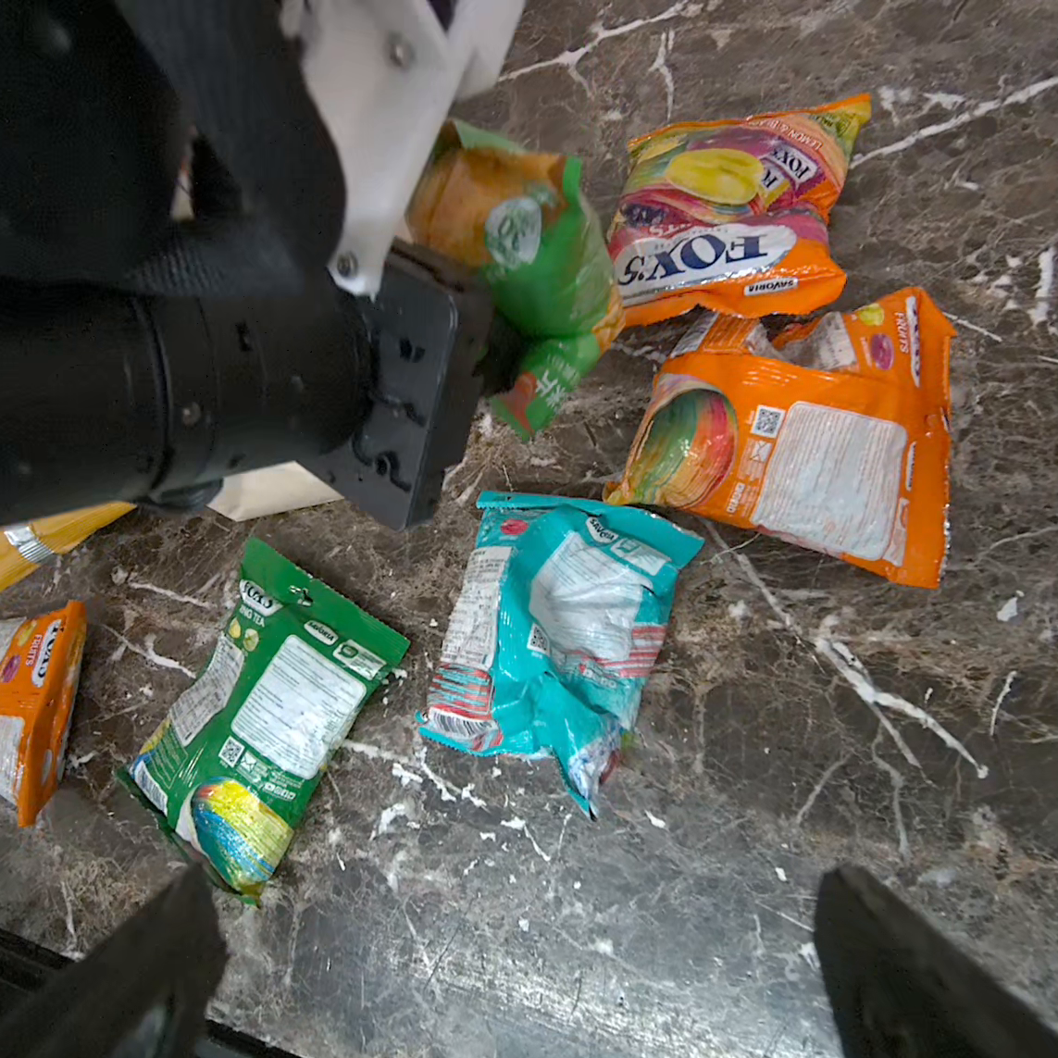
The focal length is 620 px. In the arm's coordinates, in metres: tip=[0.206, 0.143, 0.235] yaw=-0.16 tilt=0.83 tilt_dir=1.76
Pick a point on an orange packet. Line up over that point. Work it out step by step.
Orange packet: at (796, 441)
Where the gripper would land: (687, 810)
Offset right in the image: about 0.062 m
Offset up in the image: about 0.147 m
Image right, in the arm's axes = (cos(yaw), sin(yaw)) = (cos(-0.16), sin(-0.16)) = (0.987, -0.159)
Image up, in the arm's axes = (-sin(yaw), cos(yaw)) = (0.159, 0.987)
Move = offset right * image right + offset up * image up = 0.062 * (0.987, -0.159) + 0.147 * (0.159, 0.987) = (0.085, 0.135) m
Goal = tip + move = (0.206, 0.143) + (0.085, 0.135) = (0.291, 0.278) m
Distance to move = sqrt(0.085^2 + 0.135^2) = 0.160 m
Lined up already (within 0.02 m)? 0.160 >= 0.02, so no
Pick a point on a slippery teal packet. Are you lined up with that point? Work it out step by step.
Slippery teal packet: at (567, 588)
Where the gripper would land: (687, 810)
Offset right in the image: about -0.046 m
Offset up in the image: about 0.096 m
Image right, in the arm's axes = (cos(yaw), sin(yaw)) = (cos(-0.16), sin(-0.16)) = (0.987, -0.159)
Image up, in the arm's axes = (-sin(yaw), cos(yaw)) = (0.159, 0.987)
Move = offset right * image right + offset up * image up = -0.046 * (0.987, -0.159) + 0.096 * (0.159, 0.987) = (-0.030, 0.102) m
Goal = tip + move = (0.206, 0.143) + (-0.030, 0.102) = (0.176, 0.245) m
Distance to move = sqrt((-0.030)^2 + 0.102^2) = 0.106 m
Lined up (within 0.02 m)? 0.106 >= 0.02, so no
